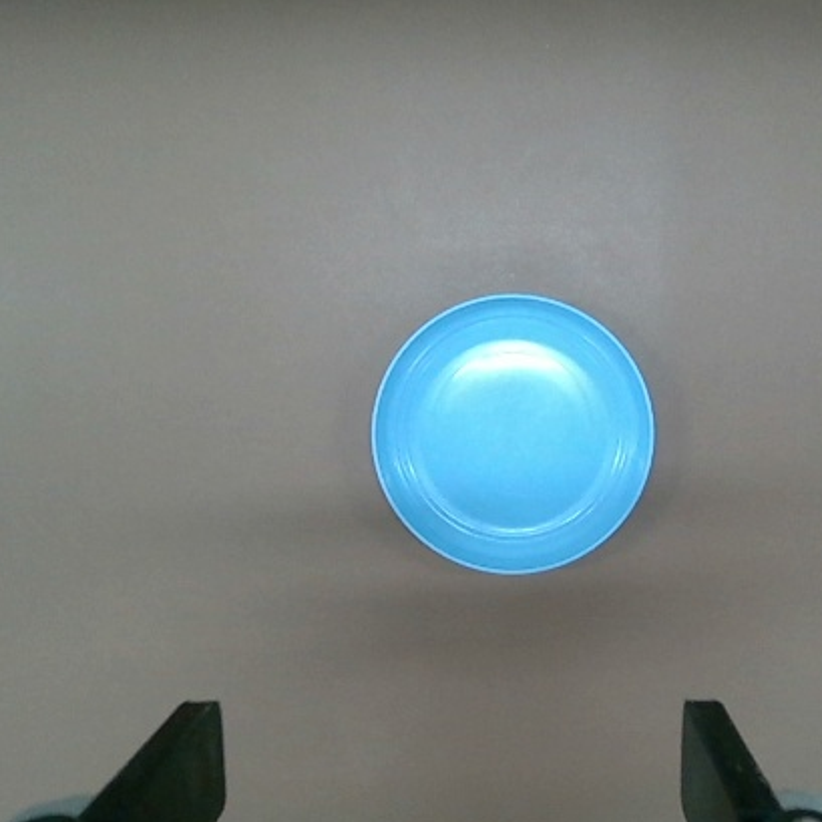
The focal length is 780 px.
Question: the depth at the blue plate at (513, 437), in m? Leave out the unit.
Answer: 0.566

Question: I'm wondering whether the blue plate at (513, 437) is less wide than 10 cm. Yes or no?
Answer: no

